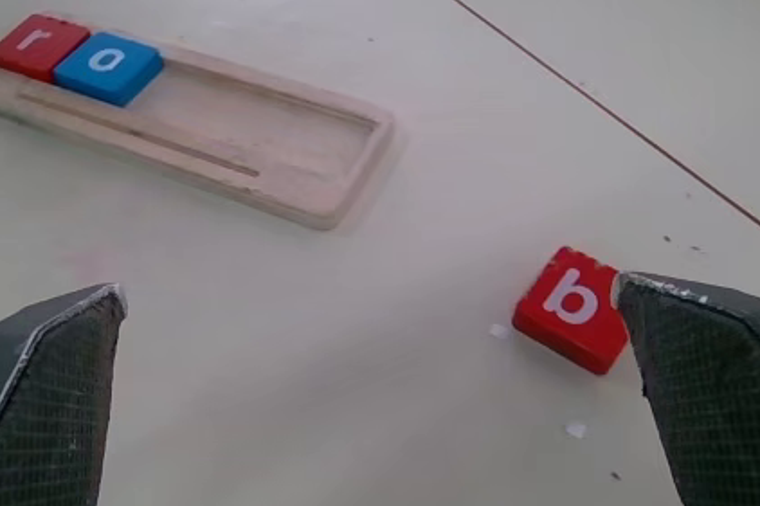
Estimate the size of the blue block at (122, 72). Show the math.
True size ≈ 3.3 cm
Opposite edges: (70, 56), (151, 81)
Apparent size = sqrt((151 - 70)^2 + (81 - 56)^2) = 85 px
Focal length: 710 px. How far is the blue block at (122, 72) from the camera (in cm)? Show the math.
Depth = focal length * true size / apparent size = 710 * 3.3 / 85 = 27.6 cm
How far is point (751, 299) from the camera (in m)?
0.08
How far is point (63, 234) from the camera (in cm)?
22.0
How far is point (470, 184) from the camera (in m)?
0.22
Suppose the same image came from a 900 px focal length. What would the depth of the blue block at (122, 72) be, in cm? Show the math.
Depth = focal length * true size / apparent size = 900 * 3.3 / 85 = 34.9 cm
